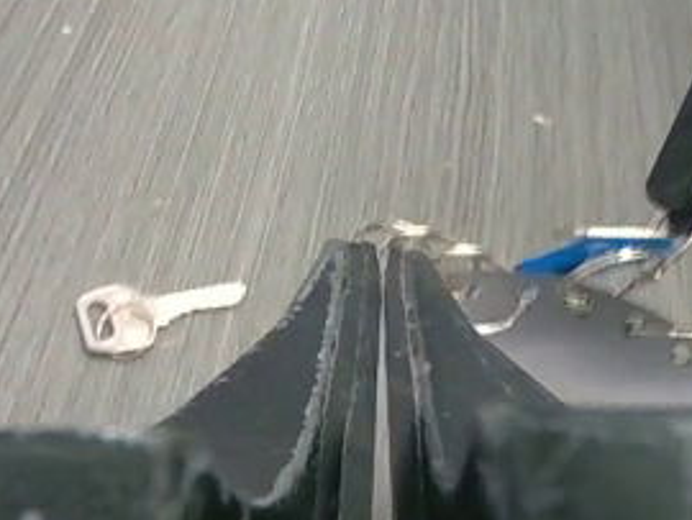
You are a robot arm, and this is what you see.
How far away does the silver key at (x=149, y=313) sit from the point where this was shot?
31.8 cm

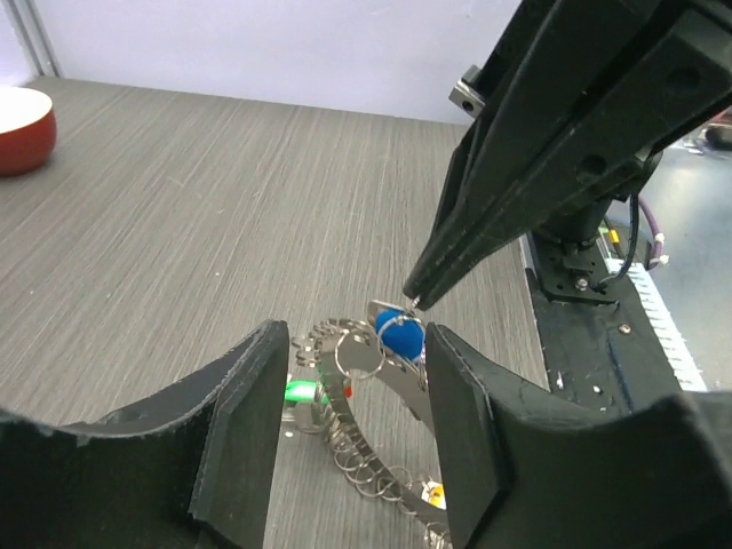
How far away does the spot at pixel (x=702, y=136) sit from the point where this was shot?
67.6 cm

